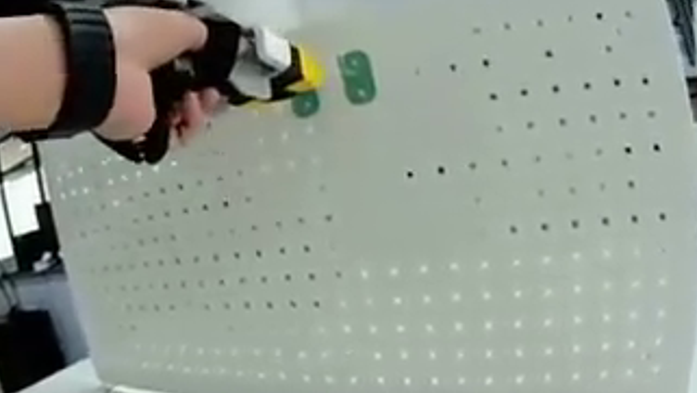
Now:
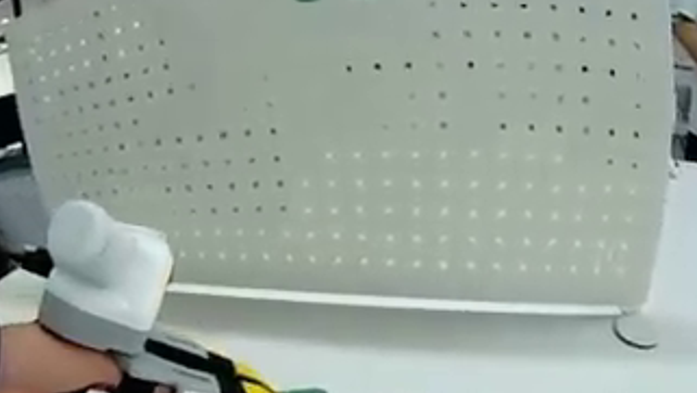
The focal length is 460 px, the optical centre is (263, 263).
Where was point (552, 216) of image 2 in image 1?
[600, 318]
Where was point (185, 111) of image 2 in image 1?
[221, 229]
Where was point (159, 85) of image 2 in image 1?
[194, 202]
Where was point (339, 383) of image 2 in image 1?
out of view
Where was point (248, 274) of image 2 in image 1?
out of view
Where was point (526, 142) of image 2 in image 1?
[567, 242]
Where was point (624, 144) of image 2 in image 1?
[671, 228]
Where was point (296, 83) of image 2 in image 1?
[327, 198]
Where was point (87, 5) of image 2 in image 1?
hidden
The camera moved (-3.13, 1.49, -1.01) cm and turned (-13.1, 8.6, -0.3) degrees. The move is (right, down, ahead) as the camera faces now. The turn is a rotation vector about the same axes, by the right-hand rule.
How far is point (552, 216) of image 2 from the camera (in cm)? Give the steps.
Match in image 1: (600, 318)
Lens distortion: too large to triangulate
Estimated depth ~ 34.7 cm
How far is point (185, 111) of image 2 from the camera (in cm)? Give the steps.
Match in image 1: (221, 229)
Lens distortion: too large to triangulate
Estimated depth ~ 43.6 cm
